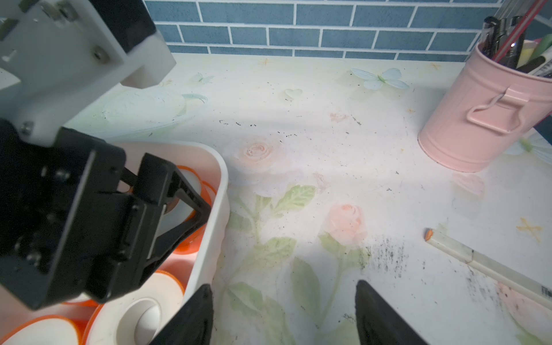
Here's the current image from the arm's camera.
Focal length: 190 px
- gripper to the pink cup: go left or go right?
Options: right | left
- right
- How far forward is the pink cup, measured from the fingertips along where the gripper points?
Options: 147 mm | 76 mm
- 147 mm
- Up or down relative to the camera picture to get the arm pointing at the pink cup?
Options: up | down
- up
